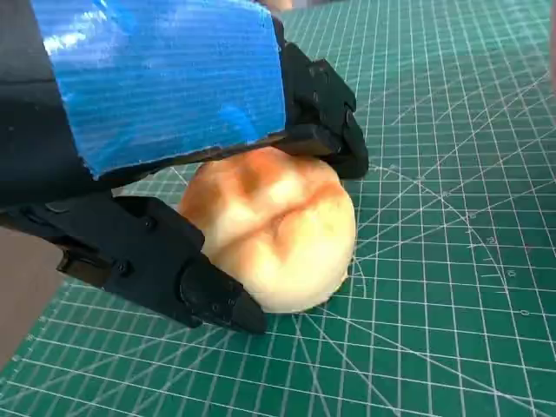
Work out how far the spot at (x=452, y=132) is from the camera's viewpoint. The scene depth at the spot at (x=452, y=132) is 19.0 cm.
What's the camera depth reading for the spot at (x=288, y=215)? In this image, the depth of the spot at (x=288, y=215) is roughly 12.1 cm.
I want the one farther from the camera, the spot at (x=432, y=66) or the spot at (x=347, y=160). Of the spot at (x=432, y=66) and the spot at (x=347, y=160), the one with the larger depth is the spot at (x=432, y=66).
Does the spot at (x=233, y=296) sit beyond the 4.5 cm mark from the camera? yes
